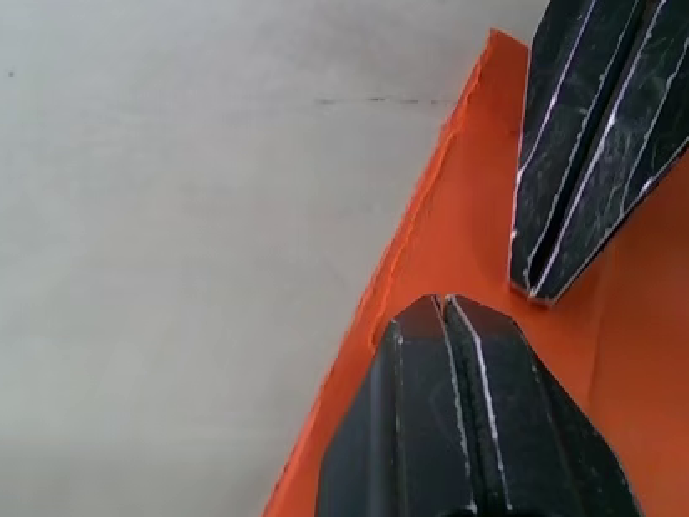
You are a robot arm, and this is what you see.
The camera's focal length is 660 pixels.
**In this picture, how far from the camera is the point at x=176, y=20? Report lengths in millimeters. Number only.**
156

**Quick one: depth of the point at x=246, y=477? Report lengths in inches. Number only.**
3.7

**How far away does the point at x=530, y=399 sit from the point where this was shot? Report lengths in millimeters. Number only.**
65

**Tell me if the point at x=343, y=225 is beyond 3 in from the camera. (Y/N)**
Y

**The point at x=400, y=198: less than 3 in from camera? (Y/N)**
N

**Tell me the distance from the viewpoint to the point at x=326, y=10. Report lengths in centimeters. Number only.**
15.6

